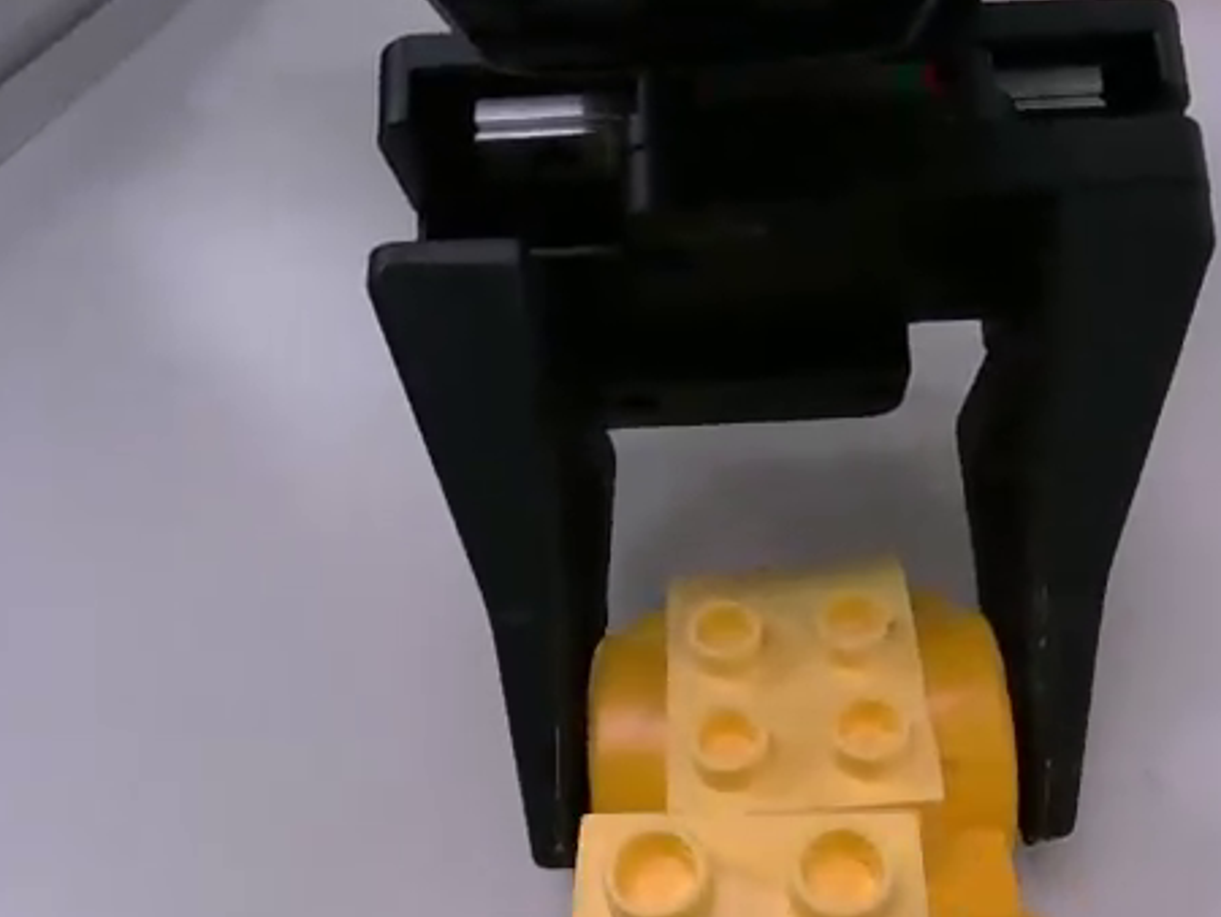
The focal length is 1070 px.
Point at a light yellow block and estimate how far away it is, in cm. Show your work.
Position in the image: (796, 695)
Edge pixels: (669, 699), (924, 682)
Span in pixels = √((924 − 669)² + (699 − 682)²) = 256 px
True span ≈ 3.2 cm
Distance from the camera = focal length × true span ÷ span in pixels = 1070 × 3.2 ÷ 256 = 13.4 cm
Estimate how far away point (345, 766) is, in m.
0.175
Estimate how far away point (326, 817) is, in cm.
16.9
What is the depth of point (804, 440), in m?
0.219
